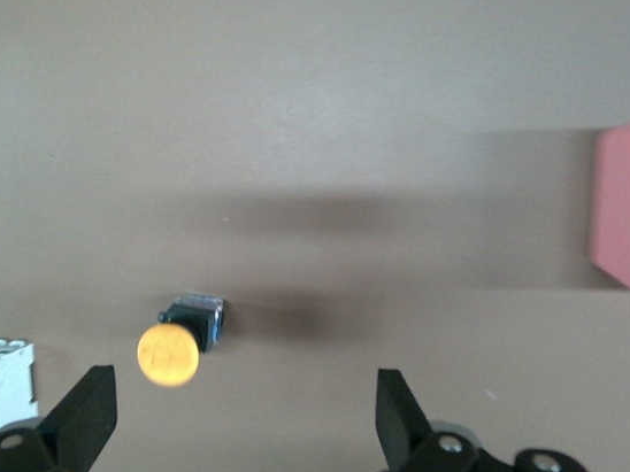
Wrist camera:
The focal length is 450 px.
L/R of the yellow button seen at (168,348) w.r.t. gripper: left
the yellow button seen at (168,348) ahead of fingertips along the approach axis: 4.0 in
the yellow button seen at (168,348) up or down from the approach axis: down
